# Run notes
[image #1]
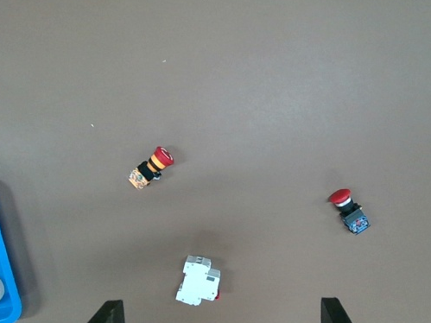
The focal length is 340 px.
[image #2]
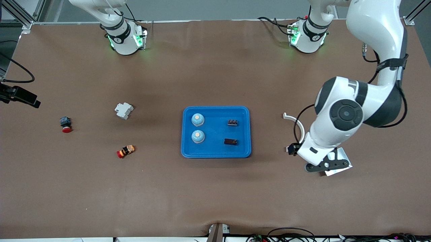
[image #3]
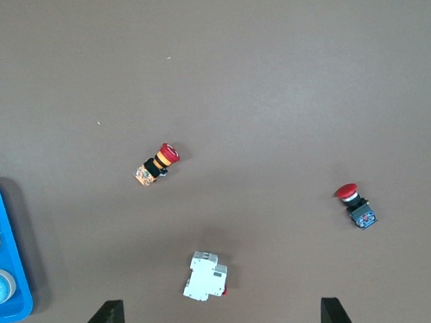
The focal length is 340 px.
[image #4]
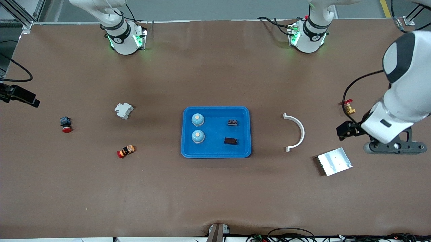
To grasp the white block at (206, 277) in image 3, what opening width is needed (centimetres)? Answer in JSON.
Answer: {"estimate_cm": 6.4}
